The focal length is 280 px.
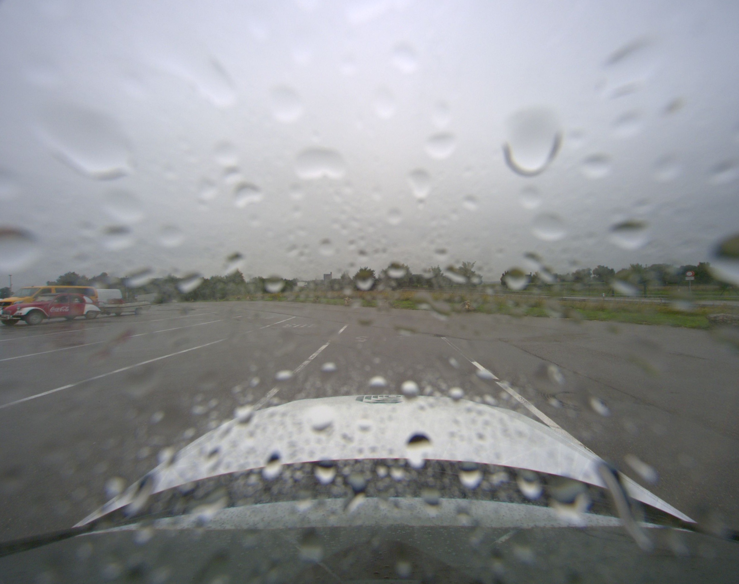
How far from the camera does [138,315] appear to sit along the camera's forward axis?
60.7 ft

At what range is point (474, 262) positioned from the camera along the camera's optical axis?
65961 mm

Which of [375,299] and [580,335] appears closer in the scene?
[580,335]

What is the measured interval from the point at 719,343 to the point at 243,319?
58.4 ft

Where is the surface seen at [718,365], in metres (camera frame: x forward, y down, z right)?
(4.98, 1.33, 6.19)

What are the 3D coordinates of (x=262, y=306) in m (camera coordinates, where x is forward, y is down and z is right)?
(25.75, 1.53, -10.48)

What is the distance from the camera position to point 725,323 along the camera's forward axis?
7.76 meters

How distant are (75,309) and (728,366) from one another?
80.4 feet

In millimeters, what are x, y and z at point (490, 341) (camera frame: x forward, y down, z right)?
(7876, 1437, 3298)

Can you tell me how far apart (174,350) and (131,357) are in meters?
0.91

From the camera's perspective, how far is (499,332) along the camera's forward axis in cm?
914

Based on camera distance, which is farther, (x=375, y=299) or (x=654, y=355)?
(x=375, y=299)

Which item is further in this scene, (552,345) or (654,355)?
(552,345)

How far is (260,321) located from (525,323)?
12347 mm

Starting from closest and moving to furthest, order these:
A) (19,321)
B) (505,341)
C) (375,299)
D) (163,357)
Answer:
(163,357), (505,341), (19,321), (375,299)

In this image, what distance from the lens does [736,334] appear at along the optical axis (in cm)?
745

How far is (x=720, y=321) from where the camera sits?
7.84m

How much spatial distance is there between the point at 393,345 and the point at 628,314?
10.5m

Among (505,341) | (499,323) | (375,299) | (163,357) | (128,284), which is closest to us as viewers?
(163,357)

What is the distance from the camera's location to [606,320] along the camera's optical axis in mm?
10751

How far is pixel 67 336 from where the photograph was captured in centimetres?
1449

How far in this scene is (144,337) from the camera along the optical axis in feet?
30.7

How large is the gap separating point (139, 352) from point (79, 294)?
1308 centimetres
